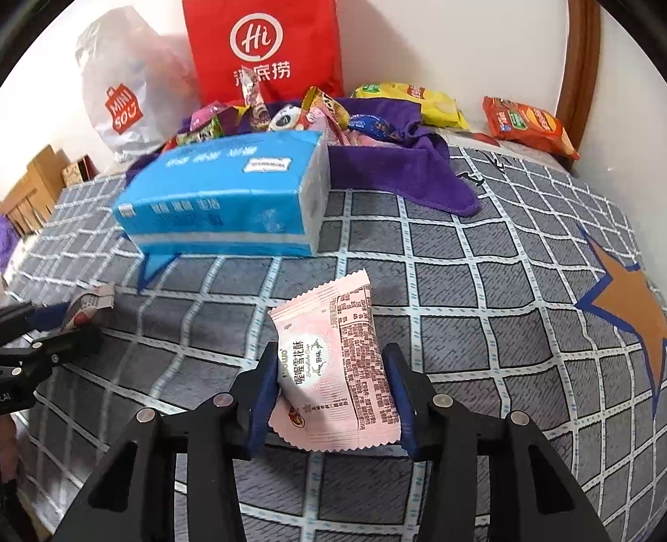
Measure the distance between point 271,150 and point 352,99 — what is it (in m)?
0.260

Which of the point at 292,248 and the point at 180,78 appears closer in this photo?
the point at 292,248

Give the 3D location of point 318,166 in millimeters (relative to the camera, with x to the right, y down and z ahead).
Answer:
(-10, -67, 163)

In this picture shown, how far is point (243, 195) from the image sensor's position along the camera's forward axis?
0.439 feet

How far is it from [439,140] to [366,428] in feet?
0.789

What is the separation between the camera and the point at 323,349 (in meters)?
0.102

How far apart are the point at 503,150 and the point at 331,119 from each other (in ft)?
0.835

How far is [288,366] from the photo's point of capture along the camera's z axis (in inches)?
4.01

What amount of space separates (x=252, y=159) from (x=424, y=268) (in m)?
0.125

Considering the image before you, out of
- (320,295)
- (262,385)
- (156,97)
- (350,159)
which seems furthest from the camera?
(156,97)

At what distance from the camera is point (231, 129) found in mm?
259

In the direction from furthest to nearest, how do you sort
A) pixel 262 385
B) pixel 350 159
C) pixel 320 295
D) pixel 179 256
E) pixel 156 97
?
pixel 156 97
pixel 350 159
pixel 179 256
pixel 320 295
pixel 262 385

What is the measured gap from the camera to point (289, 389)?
0.096m

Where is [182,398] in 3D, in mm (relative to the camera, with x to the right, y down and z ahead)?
(-75, 62, 106)

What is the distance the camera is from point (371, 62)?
0.372 m

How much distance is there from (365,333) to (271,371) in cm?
4.0

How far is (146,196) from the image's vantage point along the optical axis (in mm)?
144

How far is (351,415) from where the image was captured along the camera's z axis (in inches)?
3.36

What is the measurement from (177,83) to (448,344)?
0.532 meters

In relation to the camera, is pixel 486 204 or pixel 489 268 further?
pixel 486 204

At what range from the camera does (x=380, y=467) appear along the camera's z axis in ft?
0.282

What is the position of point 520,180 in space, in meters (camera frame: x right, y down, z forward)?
(0.209, -0.104, 0.234)
